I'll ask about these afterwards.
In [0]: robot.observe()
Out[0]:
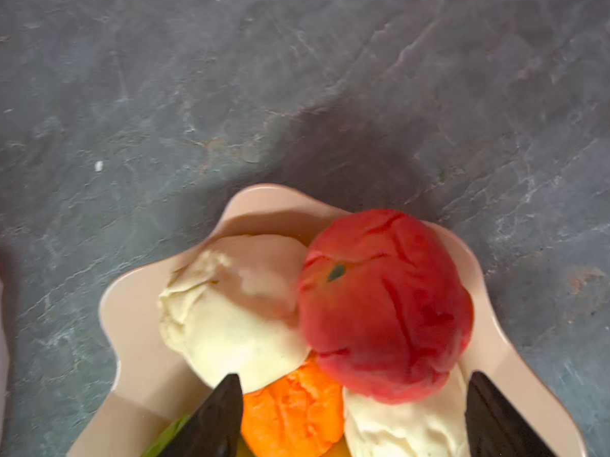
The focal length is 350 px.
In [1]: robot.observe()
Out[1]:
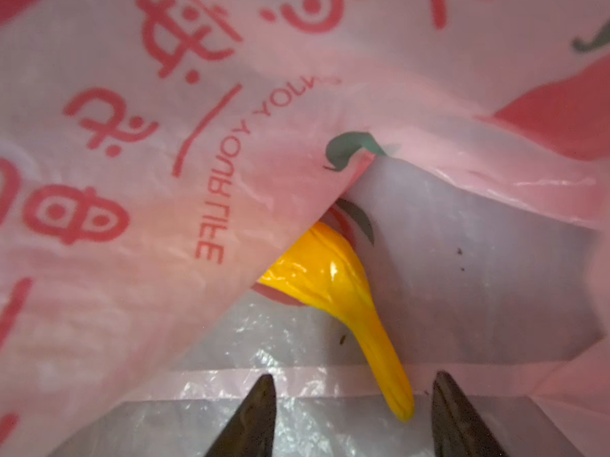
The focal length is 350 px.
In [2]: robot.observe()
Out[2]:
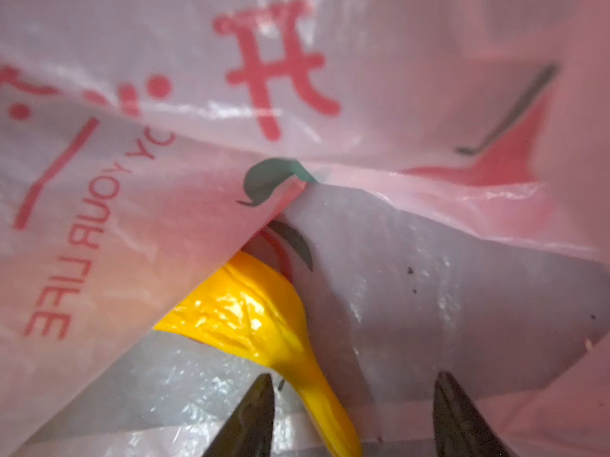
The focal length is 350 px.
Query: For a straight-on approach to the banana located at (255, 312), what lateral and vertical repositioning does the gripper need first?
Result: left 0.028 m, up 0.009 m
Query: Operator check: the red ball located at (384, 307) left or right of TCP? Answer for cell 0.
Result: right
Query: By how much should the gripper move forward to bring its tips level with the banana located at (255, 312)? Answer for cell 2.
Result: 0.021 m
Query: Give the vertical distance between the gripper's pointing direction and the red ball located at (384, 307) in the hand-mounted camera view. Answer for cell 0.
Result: up 0.011 m
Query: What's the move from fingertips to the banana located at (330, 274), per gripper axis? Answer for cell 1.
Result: left 0.005 m, up 0.008 m, forward 0.040 m
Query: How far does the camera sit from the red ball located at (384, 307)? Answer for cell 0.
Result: 0.109 m
